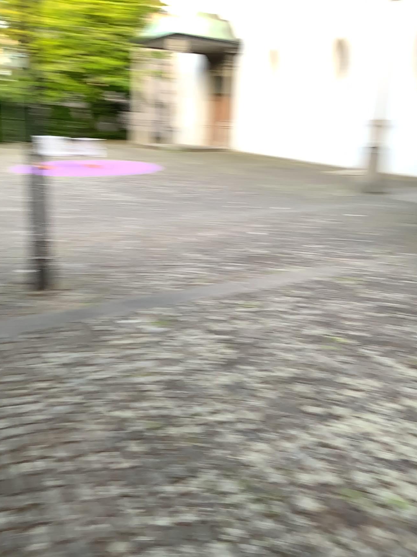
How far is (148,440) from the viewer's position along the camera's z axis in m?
2.46

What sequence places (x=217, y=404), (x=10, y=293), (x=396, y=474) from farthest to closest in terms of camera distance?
(x=10, y=293)
(x=217, y=404)
(x=396, y=474)

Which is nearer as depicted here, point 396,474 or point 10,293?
point 396,474

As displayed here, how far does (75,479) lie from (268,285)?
2.92 metres

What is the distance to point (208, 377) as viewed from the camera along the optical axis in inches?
121

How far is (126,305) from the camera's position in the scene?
4.27 metres

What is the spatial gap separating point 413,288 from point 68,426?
3.42 metres

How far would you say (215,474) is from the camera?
2.22 metres

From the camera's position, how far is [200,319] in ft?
13.1

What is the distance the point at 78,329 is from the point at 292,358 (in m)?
1.57

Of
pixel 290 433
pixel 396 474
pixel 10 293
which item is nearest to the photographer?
pixel 396 474

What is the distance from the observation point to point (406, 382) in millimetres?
3032

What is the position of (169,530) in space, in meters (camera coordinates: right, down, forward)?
(-0.14, 0.93, 1.91)

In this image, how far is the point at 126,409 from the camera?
2.73 meters

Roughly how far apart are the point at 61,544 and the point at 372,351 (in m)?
2.34

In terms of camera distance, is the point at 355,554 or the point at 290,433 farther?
the point at 290,433

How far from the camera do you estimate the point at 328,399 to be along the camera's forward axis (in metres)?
2.84

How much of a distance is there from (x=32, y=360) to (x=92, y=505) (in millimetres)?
1450

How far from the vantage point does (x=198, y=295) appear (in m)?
4.51

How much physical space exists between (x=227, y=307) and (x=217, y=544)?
8.24 feet

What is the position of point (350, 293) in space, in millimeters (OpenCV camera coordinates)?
(1271, 131, 4581)

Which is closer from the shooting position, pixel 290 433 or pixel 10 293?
pixel 290 433

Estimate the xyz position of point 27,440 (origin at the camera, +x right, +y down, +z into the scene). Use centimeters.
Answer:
(-86, 77, 244)
